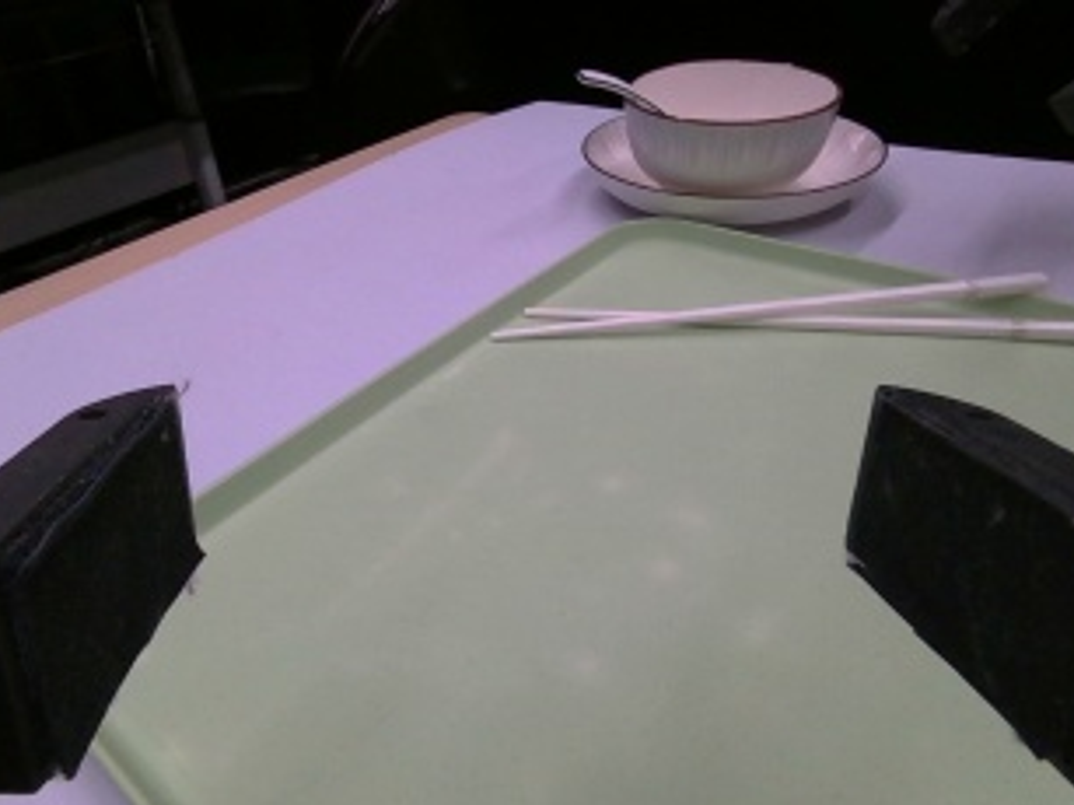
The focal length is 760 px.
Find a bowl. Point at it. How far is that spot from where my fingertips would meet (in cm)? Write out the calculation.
Where the fingertips would meet: pixel (537, 463), depth ≈ 11.2 cm
Bowl: pixel (739, 131), depth ≈ 38.8 cm
Ahead = object depth - fingertip depth = 38.8 - 11.2 = 27.6 cm
Right of the fingertips ≈ 13.1 cm
Down from the fingertips ≈ -15.5 cm
Total distance = √(ahead² + right² + down²) = √(27.6² + 13.1² + (-15.5)²) = 34.3 cm
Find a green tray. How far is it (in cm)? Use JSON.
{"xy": [526, 628], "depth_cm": 22.7}
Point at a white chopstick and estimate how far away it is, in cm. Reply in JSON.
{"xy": [949, 288], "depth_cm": 35.0}
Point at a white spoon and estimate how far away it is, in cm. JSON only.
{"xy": [624, 92], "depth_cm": 42.0}
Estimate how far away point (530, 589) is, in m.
0.238
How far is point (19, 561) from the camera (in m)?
0.065
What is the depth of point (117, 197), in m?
1.325
